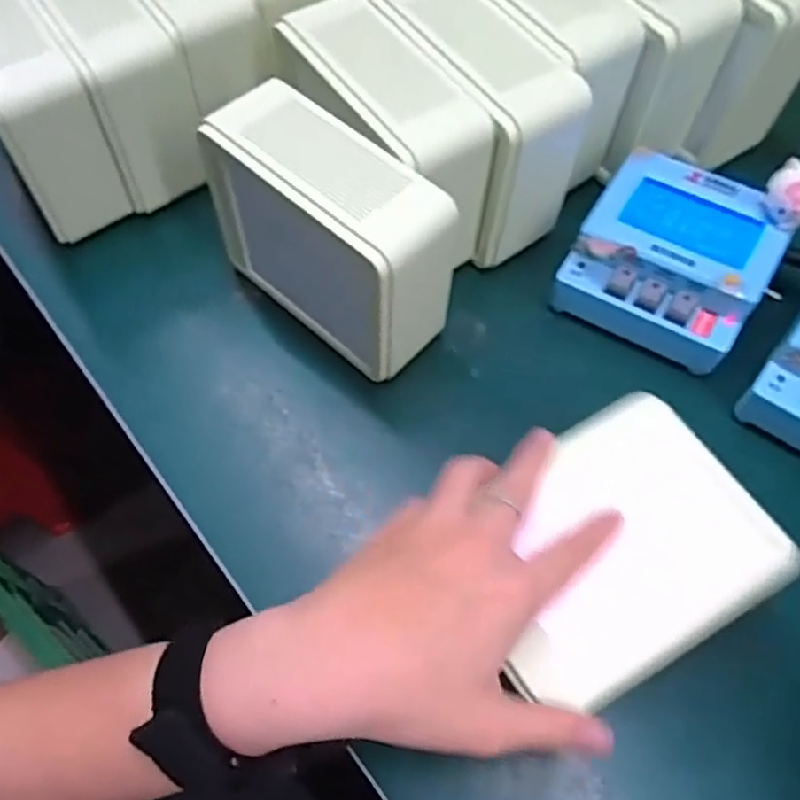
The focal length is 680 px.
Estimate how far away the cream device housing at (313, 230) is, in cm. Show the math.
Edges: (205, 118), (446, 319)
Actual size ≈ 17.4 cm
Size in the image = √((446 − 205)² + (319 − 118)²) = 314 px
Depth = focal length × actual size / size in the image = 680 × 17.4 / 314 = 37.7 cm
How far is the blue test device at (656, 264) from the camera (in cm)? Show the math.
Edges: (585, 216), (763, 297)
Actual size ≈ 11.3 cm
Size in the image = √((763 − 585)² + (297 − 216)²) = 196 px
Depth = focal length × actual size / size in the image = 680 × 11.3 / 196 = 39.2 cm
